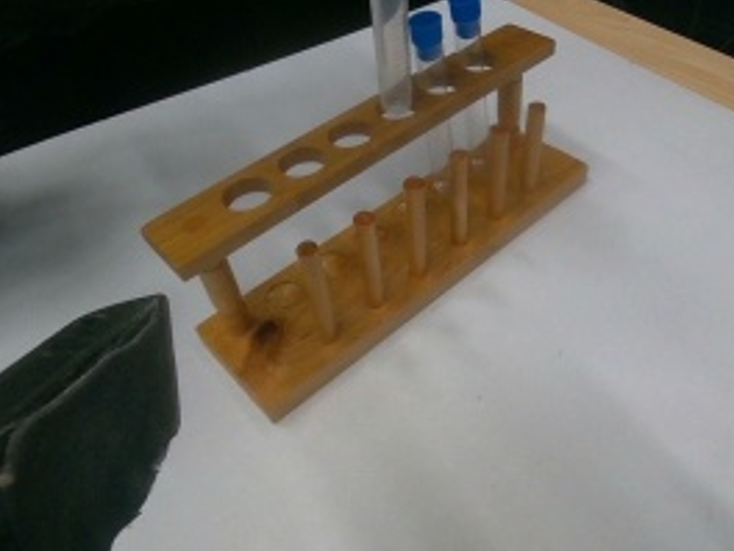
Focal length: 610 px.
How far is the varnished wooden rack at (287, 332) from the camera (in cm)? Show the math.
Physical size: about 20.6 cm
Edge pixels: (199, 328), (541, 136)
Size in the image = sqrt((541 - 199)^2 + (328 - 136)^2) = 392 px
Depth = focal length * physical size / size in the image = 610 * 20.6 / 392 = 32.1 cm
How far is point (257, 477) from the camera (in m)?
0.264
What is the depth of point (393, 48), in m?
0.271
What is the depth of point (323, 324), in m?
0.282
